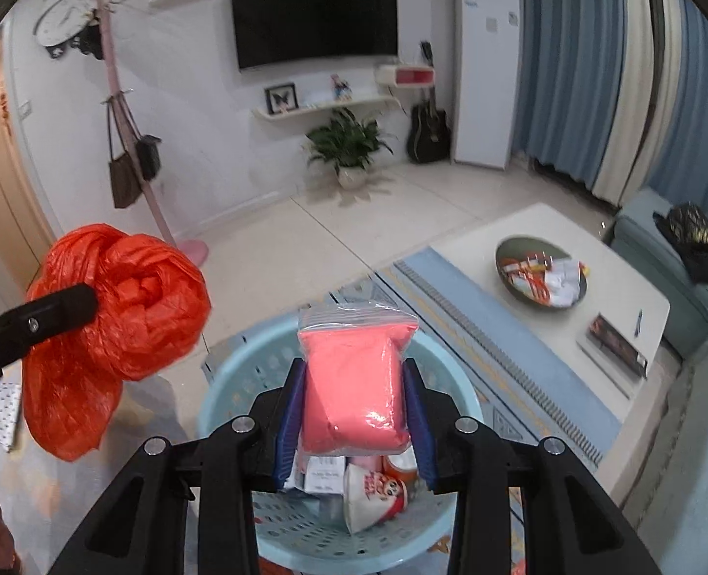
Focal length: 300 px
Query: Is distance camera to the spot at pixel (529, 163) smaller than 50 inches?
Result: no
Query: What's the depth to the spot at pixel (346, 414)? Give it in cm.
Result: That's 9.0 centimetres.
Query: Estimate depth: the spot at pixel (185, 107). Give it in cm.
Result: Looks like 119.8 centimetres.
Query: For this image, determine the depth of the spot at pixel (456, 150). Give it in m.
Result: Around 2.152 metres.
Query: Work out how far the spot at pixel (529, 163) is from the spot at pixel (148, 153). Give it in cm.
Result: Estimated: 275.3 centimetres.
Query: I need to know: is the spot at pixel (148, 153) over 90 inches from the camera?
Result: no
